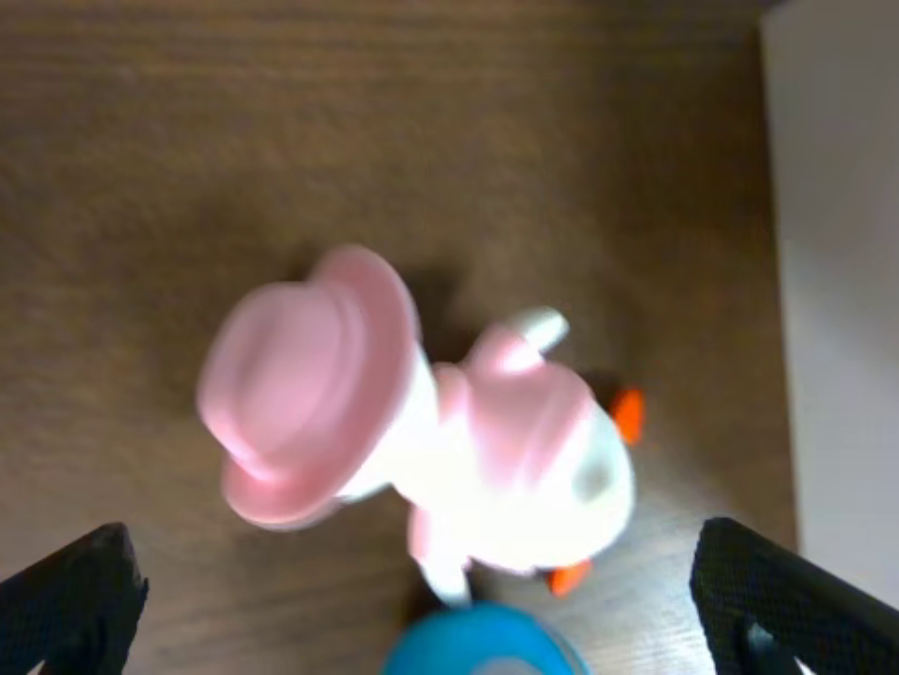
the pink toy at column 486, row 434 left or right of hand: right
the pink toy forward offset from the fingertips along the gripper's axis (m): 0.047
